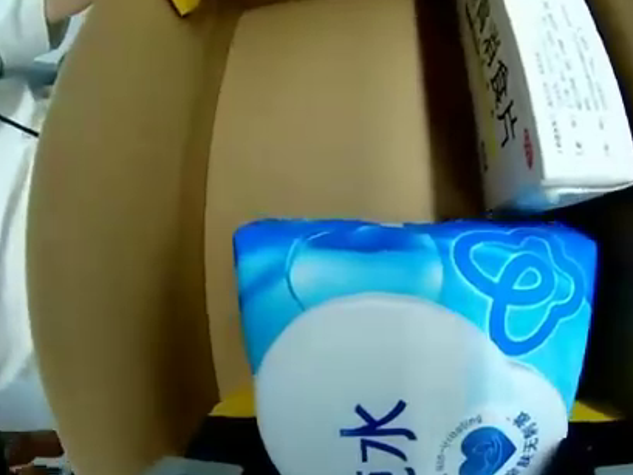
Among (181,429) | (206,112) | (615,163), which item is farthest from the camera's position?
(206,112)

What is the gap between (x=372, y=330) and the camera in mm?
62

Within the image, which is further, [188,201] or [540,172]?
[188,201]

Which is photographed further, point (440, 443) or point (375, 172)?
point (375, 172)

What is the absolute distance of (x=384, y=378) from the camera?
0.196 feet

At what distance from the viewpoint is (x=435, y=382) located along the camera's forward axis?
0.189ft

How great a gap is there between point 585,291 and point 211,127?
6.26 inches

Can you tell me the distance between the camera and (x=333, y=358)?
62 millimetres

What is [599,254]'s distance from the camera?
67 mm

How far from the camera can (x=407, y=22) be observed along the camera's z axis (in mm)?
127

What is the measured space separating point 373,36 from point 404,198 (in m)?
0.080

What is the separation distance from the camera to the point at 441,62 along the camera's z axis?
0.121 metres

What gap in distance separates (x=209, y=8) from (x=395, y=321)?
0.156 m

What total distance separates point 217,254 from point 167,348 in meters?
0.047

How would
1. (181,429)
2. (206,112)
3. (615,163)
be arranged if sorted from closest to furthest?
(615,163) → (181,429) → (206,112)

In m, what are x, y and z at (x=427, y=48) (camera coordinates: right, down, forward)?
(0.045, -0.086, 0.123)

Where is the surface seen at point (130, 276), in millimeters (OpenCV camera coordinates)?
(-64, 12, 97)

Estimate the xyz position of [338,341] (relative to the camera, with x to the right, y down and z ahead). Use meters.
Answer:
(0.004, 0.020, 0.063)

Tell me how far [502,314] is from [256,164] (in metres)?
0.112

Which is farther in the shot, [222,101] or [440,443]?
[222,101]

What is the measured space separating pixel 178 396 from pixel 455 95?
167 mm

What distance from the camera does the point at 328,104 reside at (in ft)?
0.432

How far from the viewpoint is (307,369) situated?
6.3 cm
